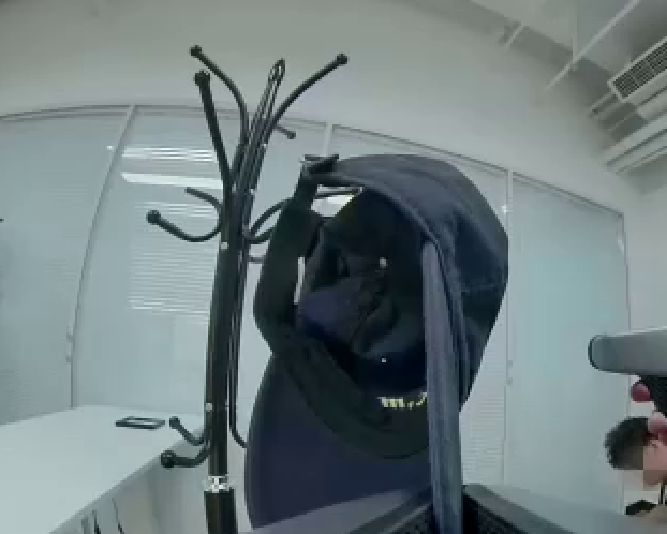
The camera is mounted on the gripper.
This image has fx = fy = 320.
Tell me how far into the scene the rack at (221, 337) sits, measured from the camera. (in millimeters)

509 mm

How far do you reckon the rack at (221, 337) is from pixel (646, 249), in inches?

107.6 in

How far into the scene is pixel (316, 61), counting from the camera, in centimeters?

188.3 cm

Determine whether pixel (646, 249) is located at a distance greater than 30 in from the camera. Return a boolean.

True

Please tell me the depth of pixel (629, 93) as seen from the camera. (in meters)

1.398 m

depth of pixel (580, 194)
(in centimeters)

176.8 cm

